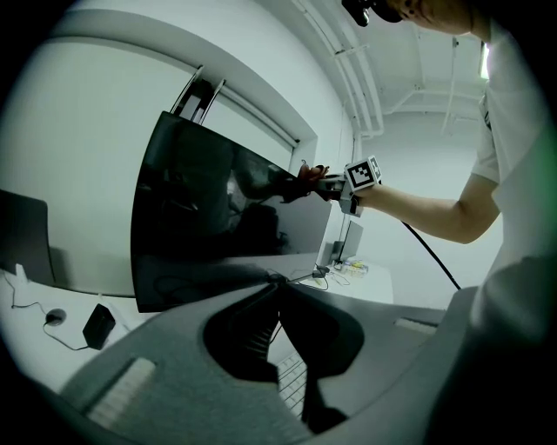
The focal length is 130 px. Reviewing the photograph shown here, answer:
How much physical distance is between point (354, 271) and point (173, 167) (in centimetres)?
124.8

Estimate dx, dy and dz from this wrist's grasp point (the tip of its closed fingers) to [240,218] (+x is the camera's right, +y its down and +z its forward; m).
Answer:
(-0.087, -0.057, 0.167)

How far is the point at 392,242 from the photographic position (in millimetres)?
1501

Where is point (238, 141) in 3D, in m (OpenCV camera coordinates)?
(-0.225, -0.463, 0.684)

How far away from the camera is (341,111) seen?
4.244 feet

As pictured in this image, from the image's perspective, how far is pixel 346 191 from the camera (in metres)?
0.322

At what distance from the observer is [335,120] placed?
3.827ft

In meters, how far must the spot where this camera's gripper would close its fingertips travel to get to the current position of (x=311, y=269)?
0.512

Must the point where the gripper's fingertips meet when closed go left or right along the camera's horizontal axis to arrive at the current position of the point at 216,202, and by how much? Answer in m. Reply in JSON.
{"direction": "left", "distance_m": 0.124}

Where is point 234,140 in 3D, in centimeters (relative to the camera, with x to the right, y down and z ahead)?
(-24.6, -46.0, 66.7)

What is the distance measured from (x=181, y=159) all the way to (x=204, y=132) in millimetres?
64

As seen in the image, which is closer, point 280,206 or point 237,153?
point 237,153

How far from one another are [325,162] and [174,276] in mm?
1213

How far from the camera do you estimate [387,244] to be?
1.540 metres

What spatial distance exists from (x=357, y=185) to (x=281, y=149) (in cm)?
80.3

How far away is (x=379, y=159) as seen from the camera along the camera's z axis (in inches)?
66.95

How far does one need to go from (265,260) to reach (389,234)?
202.4 centimetres

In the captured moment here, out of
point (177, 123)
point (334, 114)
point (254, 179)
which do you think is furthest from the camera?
point (334, 114)

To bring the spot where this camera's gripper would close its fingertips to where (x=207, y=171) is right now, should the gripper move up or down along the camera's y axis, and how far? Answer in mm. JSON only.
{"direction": "up", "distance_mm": 140}

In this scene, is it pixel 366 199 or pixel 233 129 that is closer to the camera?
pixel 366 199

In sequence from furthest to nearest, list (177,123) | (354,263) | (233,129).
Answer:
(354,263), (233,129), (177,123)

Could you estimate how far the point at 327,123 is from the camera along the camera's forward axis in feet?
3.393

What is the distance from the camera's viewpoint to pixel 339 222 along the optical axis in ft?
5.312

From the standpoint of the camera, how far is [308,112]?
0.792 m

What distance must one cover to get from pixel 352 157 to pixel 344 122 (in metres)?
0.534

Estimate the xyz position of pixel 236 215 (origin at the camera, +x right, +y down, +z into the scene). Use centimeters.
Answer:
(-8.7, -0.9, 26.9)

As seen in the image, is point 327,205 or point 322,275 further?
point 322,275
